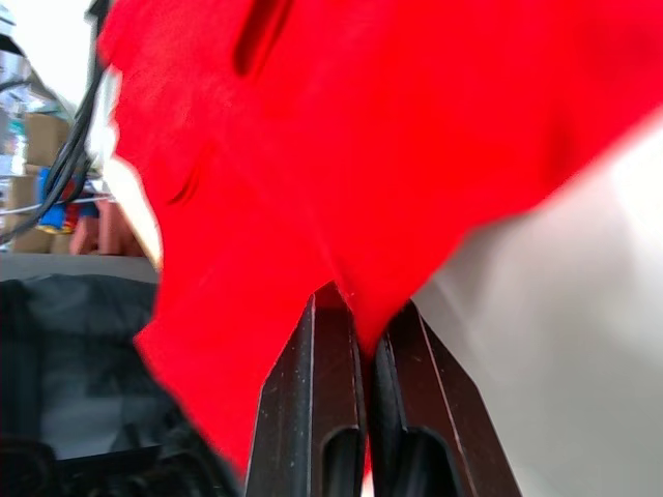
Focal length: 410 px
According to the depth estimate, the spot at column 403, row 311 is 72mm from the camera.
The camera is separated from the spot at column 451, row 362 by 66mm.
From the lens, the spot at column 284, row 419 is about 59mm away.
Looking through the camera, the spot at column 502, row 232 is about 85mm away.
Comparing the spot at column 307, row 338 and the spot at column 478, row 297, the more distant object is the spot at column 478, row 297.
